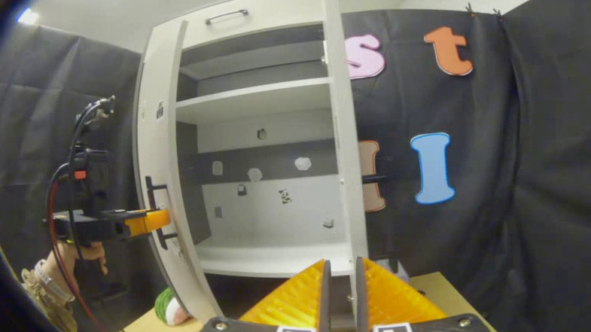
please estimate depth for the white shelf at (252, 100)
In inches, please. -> 21.9 inches.
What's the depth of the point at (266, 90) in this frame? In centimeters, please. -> 49.0 centimeters.
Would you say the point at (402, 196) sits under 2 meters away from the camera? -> Yep.
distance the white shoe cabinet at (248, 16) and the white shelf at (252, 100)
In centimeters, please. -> 23.4 centimeters.
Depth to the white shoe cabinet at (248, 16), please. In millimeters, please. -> 448 millimeters.
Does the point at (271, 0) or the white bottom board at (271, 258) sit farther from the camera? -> The white bottom board at (271, 258).
